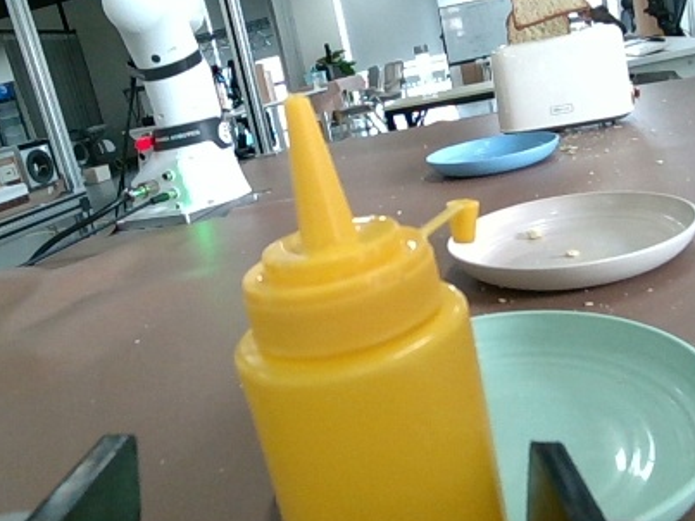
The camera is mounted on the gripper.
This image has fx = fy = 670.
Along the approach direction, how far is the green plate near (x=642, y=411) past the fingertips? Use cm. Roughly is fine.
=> 13 centimeters
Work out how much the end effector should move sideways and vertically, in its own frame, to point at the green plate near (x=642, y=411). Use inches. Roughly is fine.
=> right: 5 inches / down: 2 inches
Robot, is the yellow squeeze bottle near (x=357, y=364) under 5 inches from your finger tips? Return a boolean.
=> true
